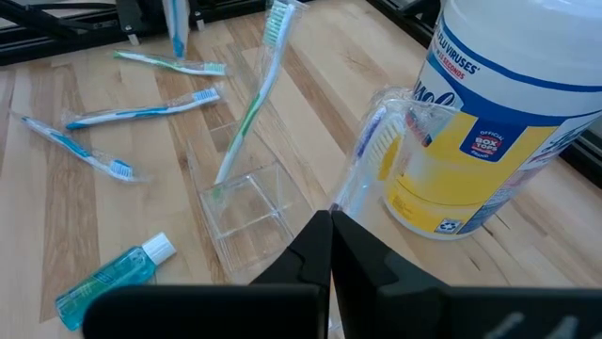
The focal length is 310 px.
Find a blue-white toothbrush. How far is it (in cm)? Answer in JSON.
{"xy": [203, 97], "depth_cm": 39.3}
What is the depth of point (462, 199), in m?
0.228
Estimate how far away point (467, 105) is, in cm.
17.4
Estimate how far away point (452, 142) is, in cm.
19.6
